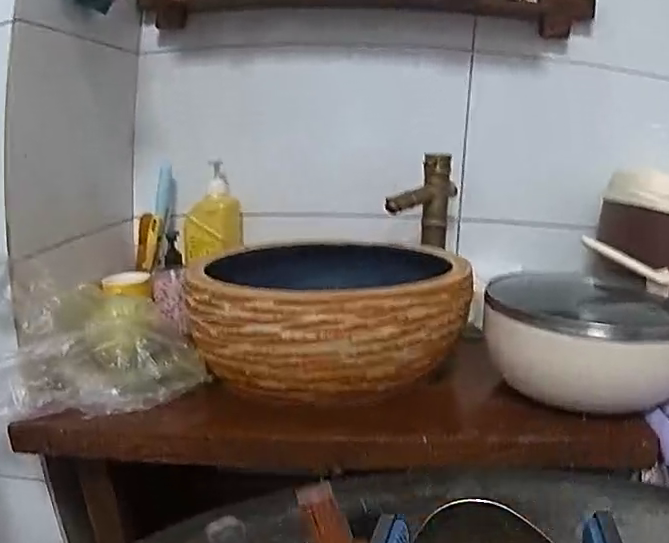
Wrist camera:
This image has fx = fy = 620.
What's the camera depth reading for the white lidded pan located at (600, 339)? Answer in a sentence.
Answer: The camera is 61.2 cm from the white lidded pan located at (600, 339).
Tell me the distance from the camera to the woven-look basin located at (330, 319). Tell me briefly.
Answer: Close to 65.1 cm.
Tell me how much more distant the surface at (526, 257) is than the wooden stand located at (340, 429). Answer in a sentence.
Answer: The surface at (526, 257) sits 39.7 cm further back.
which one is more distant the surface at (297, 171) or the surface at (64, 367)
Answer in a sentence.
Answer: That would be the surface at (297, 171).
